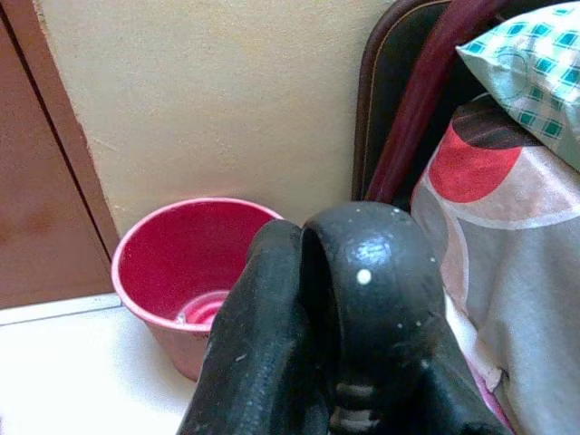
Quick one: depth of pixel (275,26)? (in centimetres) 47.9
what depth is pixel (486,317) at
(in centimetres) 42.6
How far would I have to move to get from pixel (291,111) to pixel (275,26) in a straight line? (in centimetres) 12.7
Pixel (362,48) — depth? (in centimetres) 52.4
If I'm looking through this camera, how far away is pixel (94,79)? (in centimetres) 47.7
